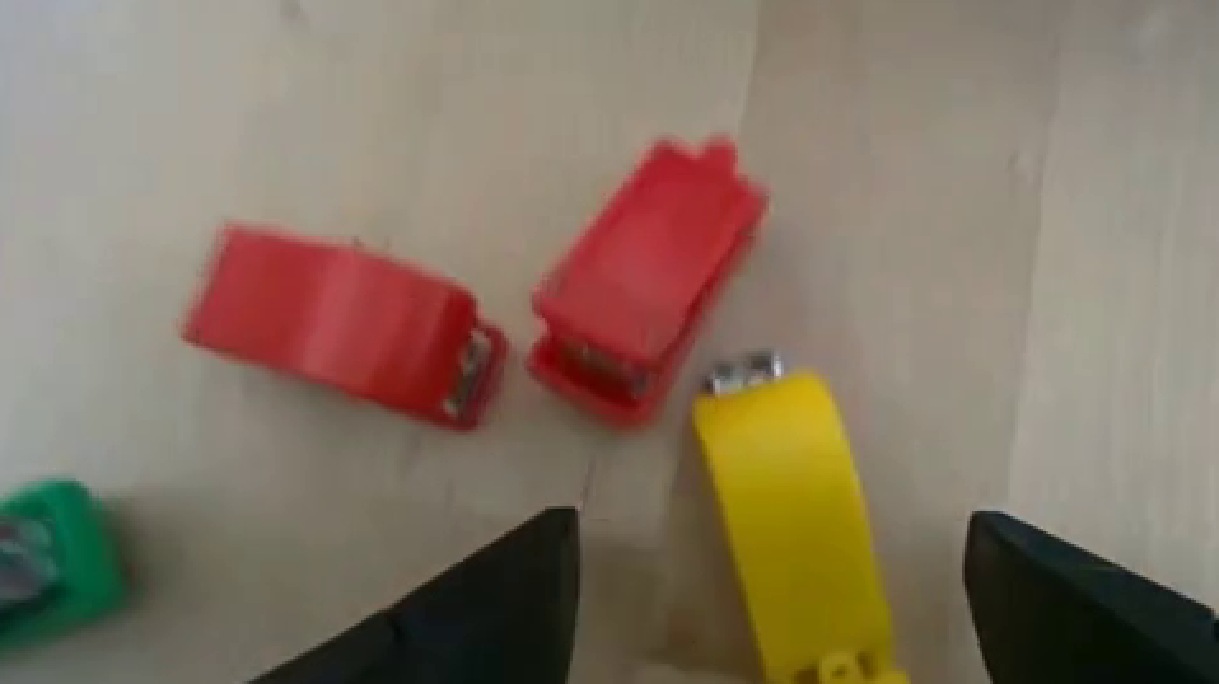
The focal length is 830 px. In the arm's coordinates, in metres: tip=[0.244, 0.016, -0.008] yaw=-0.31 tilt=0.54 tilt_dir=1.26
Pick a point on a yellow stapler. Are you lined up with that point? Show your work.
Yellow stapler: at (815, 608)
Spot straight below the gripper: (784, 549)
Gap right in the image ≈ 0.003 m
Gap up in the image ≈ -0.007 m
Image right, in the arm's axes = (cos(yaw), sin(yaw)) = (cos(-0.31), sin(-0.31)) = (0.952, -0.305)
Image up, in the arm's axes = (-sin(yaw), cos(yaw)) = (0.305, 0.952)
Move = gap right * image right + gap up * image up = 0.003 * (0.952, -0.305) + (-0.007) * (0.305, 0.952) = (0.001, -0.008) m
New position = tip + move = (0.244, 0.016) + (0.001, -0.008) = (0.245, 0.008) m
Distance to move = sqrt(0.001^2 + (-0.008)^2) = 0.008 m
Lined up (within 0.02 m)? 0.008 < 0.02, so yes
